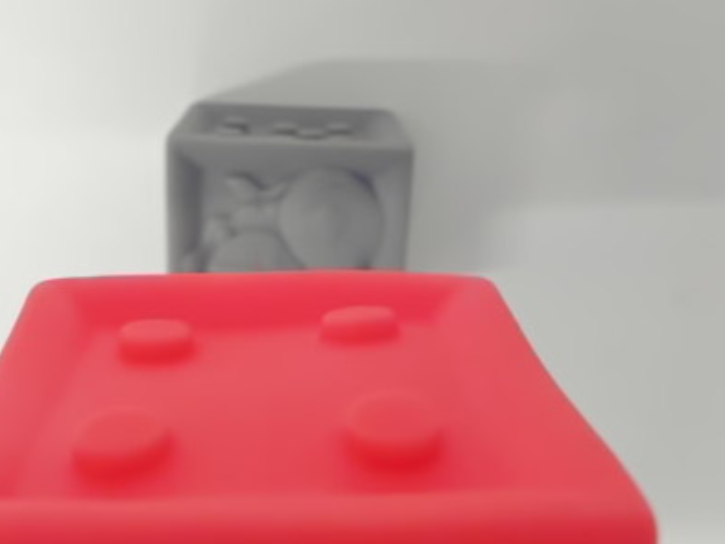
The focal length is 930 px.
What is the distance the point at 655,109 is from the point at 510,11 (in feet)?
0.156

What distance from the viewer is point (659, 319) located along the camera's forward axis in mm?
275

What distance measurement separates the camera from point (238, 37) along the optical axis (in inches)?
9.56

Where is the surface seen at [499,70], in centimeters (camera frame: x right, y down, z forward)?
(3.6, -5.3, 25.1)

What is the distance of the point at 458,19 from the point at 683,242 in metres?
0.089

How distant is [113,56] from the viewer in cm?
24.2

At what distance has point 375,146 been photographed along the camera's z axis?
0.653ft

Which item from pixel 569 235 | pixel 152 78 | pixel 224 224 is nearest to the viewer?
pixel 224 224

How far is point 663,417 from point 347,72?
138mm

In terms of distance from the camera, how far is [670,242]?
0.269 meters

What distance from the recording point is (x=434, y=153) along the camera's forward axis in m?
0.256

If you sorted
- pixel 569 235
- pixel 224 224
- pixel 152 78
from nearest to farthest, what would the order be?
pixel 224 224 → pixel 152 78 → pixel 569 235

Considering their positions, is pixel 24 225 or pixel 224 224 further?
pixel 24 225

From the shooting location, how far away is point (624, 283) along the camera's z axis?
271 mm

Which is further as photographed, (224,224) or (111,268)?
(111,268)

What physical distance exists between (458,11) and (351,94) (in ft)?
0.113

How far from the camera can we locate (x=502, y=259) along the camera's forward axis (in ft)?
0.875

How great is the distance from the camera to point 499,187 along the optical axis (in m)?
0.260

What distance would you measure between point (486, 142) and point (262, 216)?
0.259 feet

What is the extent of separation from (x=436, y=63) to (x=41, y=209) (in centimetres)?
11.5

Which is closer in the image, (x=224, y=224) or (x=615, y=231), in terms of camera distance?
(x=224, y=224)

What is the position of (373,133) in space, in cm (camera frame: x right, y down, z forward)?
(0.3, -3.4, 23.0)

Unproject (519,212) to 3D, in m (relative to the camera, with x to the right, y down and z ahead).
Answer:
(0.043, -0.016, 0.263)
